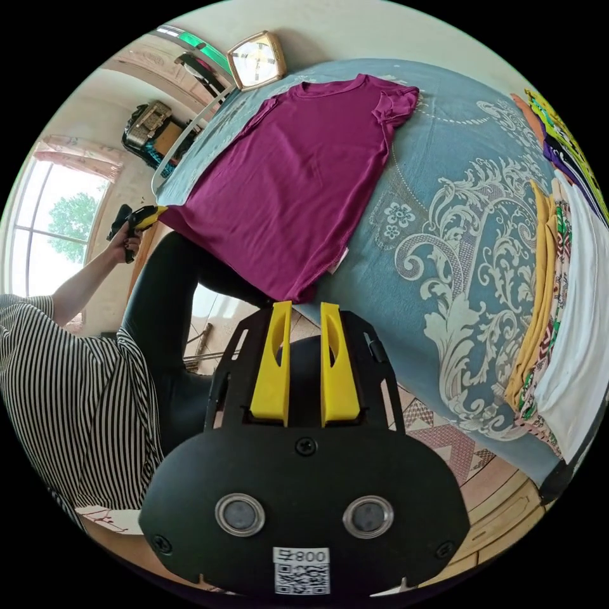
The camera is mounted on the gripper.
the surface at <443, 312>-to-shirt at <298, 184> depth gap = 10.4cm
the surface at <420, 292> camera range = 18.2cm
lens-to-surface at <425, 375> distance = 17.3cm
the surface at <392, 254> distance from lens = 20.2cm
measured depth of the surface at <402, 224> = 19.9cm
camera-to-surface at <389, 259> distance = 20.3cm
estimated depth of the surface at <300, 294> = 23.9cm
